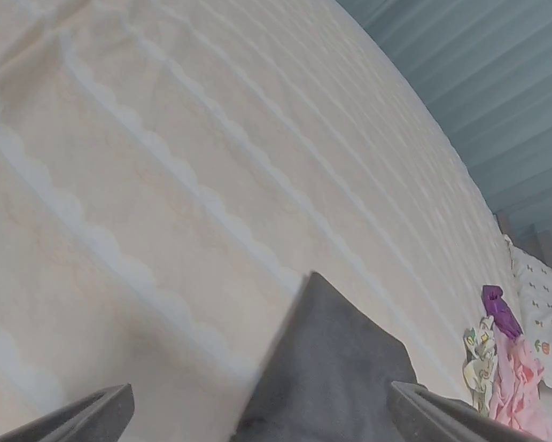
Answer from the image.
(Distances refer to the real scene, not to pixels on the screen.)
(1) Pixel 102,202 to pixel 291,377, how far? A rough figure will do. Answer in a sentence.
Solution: As the crow flies, pixel 102,202 to pixel 291,377 is 16 cm.
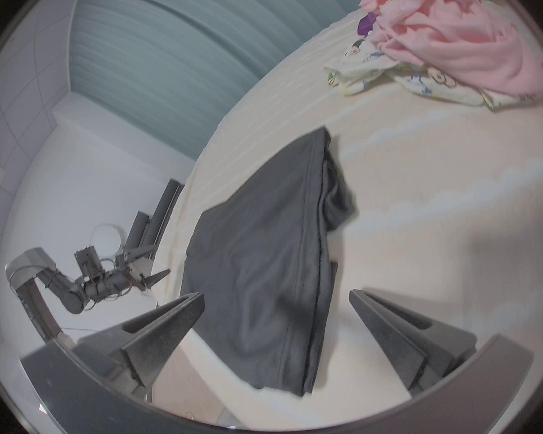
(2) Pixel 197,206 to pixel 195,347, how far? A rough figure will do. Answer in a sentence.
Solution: As the crow flies, pixel 197,206 to pixel 195,347 is 40 cm.
